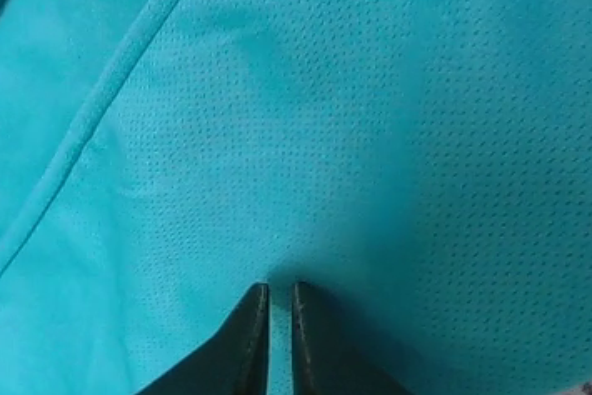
(1) Determine whether the teal cloth @ x=464, y=67 is within 4.3 centimetres of the end-effector fingertips. (yes/no)
Solution: No
